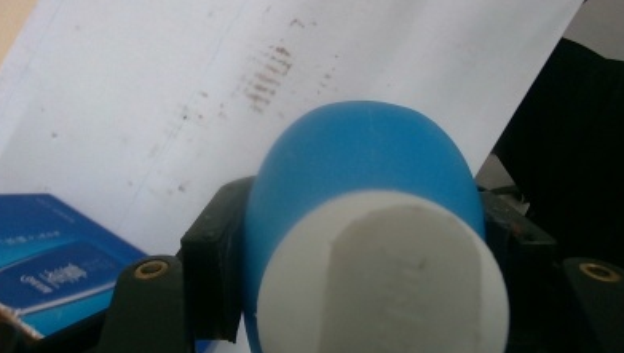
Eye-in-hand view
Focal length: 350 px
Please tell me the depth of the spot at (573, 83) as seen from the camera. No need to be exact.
448 millimetres
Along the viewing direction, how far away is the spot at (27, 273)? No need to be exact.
253 millimetres
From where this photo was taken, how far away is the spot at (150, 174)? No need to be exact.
377 millimetres
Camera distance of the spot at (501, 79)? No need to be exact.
353 millimetres
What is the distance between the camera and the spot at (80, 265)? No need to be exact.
295 millimetres
